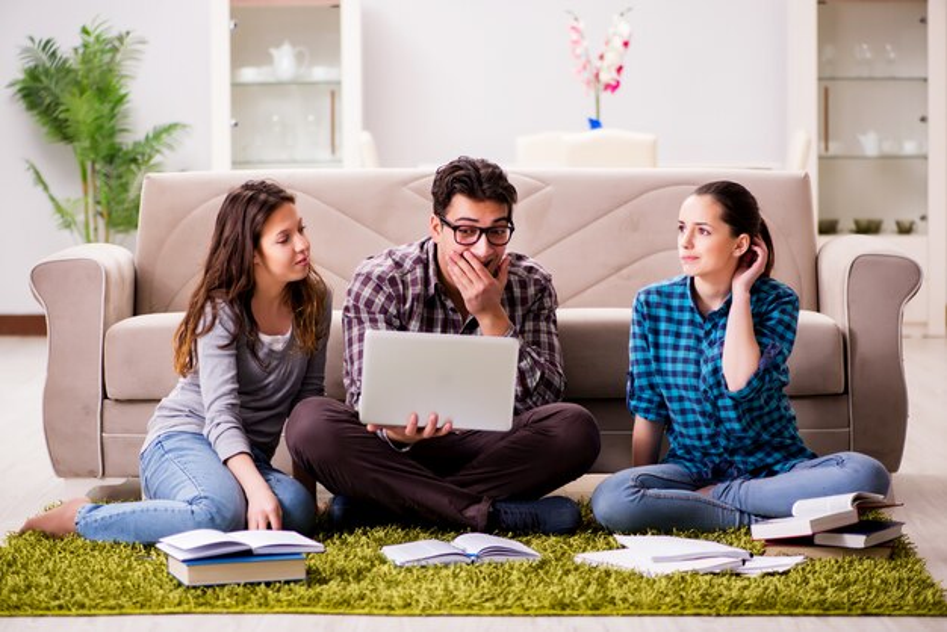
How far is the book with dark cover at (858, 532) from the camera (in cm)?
377.0
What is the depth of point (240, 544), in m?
3.484
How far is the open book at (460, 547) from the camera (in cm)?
373.5
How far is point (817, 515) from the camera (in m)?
3.741
